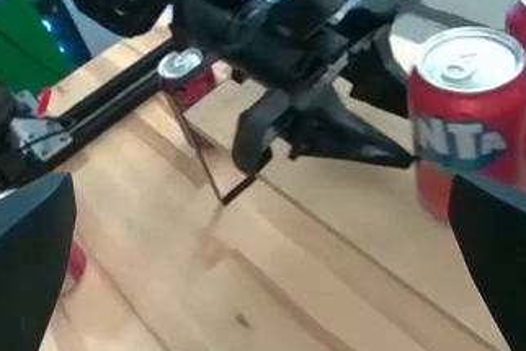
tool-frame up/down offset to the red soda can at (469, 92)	0.03 metres down
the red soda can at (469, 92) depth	0.27 metres
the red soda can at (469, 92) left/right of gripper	right
